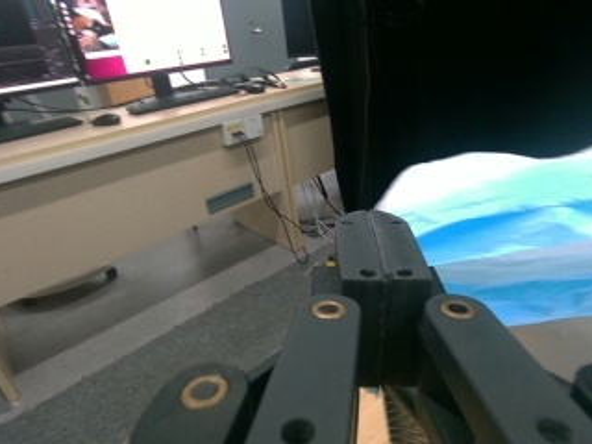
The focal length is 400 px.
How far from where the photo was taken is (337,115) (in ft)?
4.908

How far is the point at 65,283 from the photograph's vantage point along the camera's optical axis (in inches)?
69.67

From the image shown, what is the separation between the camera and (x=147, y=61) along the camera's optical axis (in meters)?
1.636

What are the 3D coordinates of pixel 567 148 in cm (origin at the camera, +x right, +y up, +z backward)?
(80.4, 21.7, -112.5)

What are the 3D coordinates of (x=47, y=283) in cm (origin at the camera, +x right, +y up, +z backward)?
(-77.5, -19.4, -131.3)

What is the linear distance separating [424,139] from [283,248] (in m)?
0.839

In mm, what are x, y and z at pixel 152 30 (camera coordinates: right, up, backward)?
(-557, 750, -1611)

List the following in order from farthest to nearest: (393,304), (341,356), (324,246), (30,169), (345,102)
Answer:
1. (324,246)
2. (345,102)
3. (30,169)
4. (393,304)
5. (341,356)

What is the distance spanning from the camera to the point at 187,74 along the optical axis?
2.097 meters

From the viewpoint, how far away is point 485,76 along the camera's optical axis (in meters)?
1.242

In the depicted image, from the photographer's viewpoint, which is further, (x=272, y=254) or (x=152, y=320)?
(x=272, y=254)

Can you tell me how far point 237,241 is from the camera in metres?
2.083

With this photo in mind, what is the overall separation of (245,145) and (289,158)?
0.224 metres

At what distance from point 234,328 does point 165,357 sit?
244 millimetres

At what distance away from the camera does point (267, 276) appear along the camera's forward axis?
5.754 feet

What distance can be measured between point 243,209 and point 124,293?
2.317 ft

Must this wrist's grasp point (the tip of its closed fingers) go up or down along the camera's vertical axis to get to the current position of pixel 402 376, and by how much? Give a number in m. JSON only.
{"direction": "down", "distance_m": 0.026}

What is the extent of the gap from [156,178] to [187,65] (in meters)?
0.598

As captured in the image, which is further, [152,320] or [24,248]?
[152,320]

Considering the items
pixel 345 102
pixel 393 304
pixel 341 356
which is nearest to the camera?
pixel 341 356

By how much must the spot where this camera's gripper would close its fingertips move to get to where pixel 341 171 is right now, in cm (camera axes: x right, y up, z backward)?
(16.5, 21.1, -148.5)

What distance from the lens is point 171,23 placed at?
64.58 inches

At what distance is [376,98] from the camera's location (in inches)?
57.19

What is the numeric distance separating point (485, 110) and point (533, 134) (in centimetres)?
17.4

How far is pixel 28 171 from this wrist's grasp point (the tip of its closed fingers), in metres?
1.304

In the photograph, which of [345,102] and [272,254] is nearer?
[345,102]

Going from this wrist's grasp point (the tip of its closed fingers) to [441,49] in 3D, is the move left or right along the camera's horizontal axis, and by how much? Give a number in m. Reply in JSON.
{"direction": "right", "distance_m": 0.476}
